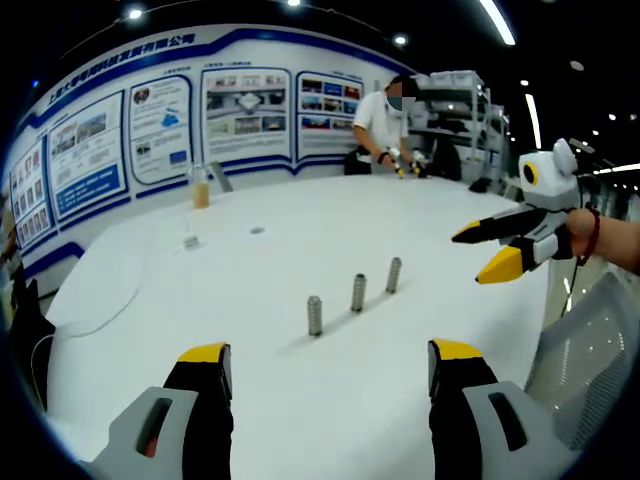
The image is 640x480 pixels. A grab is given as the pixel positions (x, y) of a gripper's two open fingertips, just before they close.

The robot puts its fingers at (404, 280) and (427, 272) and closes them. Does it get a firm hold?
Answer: No

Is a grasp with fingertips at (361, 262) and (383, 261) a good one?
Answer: No

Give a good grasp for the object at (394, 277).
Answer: [[378, 273], [409, 279]]

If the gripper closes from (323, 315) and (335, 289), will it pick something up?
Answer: No

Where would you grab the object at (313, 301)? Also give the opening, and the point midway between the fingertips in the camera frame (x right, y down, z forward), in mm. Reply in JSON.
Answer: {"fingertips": [[304, 331], [323, 307]], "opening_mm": 43, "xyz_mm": [-12, 84, 230]}

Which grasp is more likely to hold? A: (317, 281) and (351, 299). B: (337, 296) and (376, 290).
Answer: B

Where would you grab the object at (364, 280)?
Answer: [[347, 293], [370, 296]]

